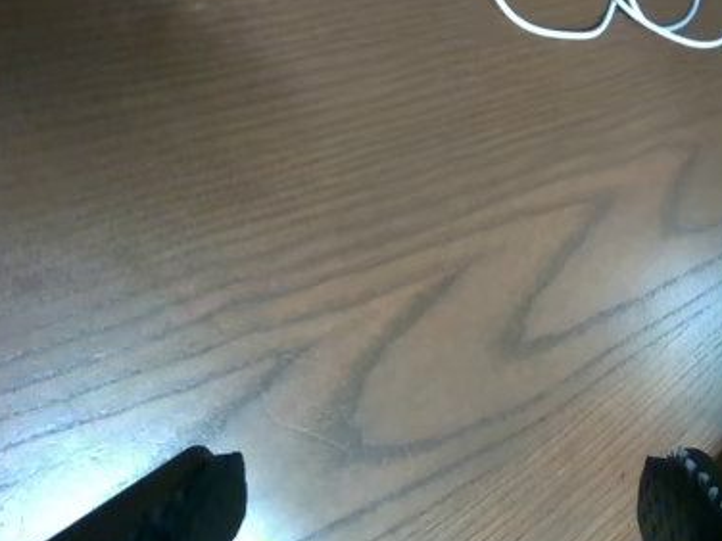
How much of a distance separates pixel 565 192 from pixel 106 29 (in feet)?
0.707

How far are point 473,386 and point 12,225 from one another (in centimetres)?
18.9

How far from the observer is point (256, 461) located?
237mm

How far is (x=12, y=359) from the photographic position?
0.661 feet

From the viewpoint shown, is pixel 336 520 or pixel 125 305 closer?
pixel 125 305

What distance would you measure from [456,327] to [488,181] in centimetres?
7.0

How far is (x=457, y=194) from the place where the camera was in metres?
0.279

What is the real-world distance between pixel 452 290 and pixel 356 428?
2.88 inches

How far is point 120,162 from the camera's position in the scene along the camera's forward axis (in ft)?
0.702

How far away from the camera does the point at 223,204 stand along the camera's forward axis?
230 millimetres

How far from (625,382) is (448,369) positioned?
0.126 m

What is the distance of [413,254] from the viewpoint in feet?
0.881

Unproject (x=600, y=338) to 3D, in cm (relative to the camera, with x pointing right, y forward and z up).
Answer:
(13.0, 32.6, -3.7)

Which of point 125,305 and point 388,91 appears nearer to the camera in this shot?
point 125,305

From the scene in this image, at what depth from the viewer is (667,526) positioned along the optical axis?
90 mm

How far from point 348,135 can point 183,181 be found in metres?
0.067

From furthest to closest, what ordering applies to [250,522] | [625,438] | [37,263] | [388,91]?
1. [625,438]
2. [388,91]
3. [250,522]
4. [37,263]

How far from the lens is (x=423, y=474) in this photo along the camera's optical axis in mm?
272

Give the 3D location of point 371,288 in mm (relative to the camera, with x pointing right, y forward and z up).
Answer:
(5, 259, -7)

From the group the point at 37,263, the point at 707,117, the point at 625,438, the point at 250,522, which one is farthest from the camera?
the point at 707,117

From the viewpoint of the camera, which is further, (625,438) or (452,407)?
(625,438)

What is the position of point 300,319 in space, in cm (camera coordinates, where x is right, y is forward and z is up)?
(-2.2, 24.4, -1.9)

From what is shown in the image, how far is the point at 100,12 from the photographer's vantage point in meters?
0.210
